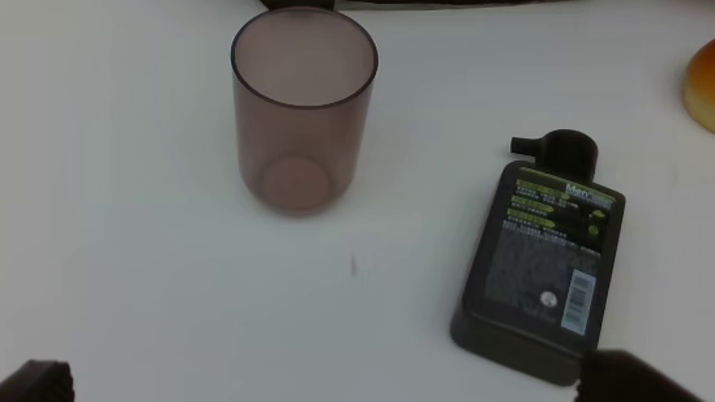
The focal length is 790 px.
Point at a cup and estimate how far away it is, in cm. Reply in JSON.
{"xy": [304, 61], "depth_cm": 41.2}
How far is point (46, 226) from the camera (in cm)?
42.5
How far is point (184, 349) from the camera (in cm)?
39.0
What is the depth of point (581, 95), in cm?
49.9
